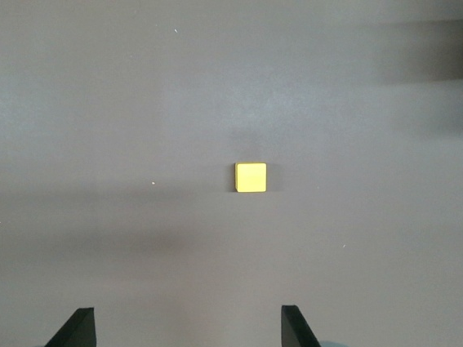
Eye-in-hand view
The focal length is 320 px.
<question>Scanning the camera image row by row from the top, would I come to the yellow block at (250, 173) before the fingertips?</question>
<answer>yes</answer>
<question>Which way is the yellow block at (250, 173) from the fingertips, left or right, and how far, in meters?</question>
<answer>right by 0.086</answer>
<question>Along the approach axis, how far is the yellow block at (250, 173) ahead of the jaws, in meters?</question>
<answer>0.394</answer>
